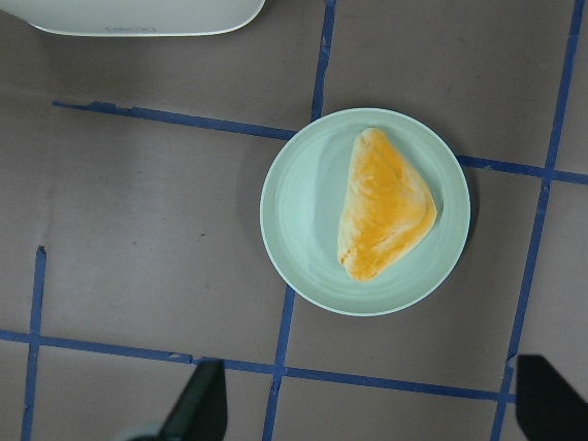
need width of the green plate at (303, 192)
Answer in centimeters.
20.1 centimeters
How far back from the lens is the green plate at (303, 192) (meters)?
0.467 meters
